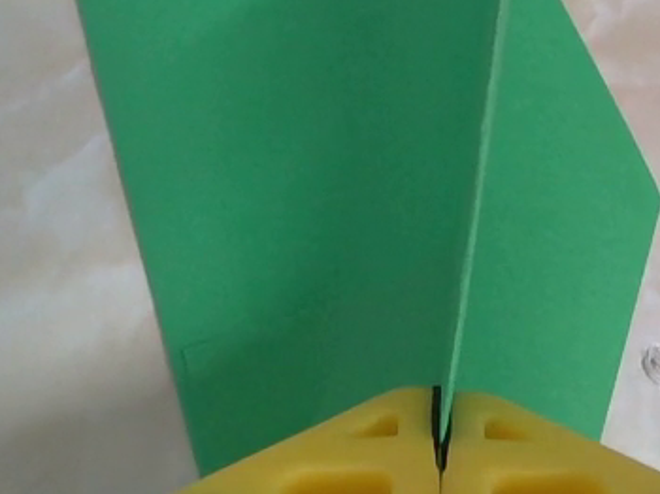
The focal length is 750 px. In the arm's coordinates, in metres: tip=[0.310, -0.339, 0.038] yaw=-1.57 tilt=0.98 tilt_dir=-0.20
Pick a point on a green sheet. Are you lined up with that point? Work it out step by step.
Green sheet: pixel (298, 117)
Going straight down, the gripper lands at: (398, 453)
Gap right in the image ≈ -0.021 m
Gap up in the image ≈ 0.055 m
Image right, in the arm's axes = (cos(yaw), sin(yaw)) = (cos(-1.57), sin(-1.57)) = (0.001, -1.000)
Image up, in the arm's axes = (-sin(yaw), cos(yaw)) = (1.000, 0.001)
Move = gap right × image right + gap up × image up = -0.021 × (0.001, -1.000) + 0.055 × (1.000, 0.001) = (0.055, 0.021) m
Target = tip + move = (0.310, -0.339) + (0.055, 0.021) = (0.365, -0.318) m
Distance to move = √(0.055² + 0.021²) = 0.059 m
Lined up (within 0.02 m)? 0.059 ≥ 0.02, so no
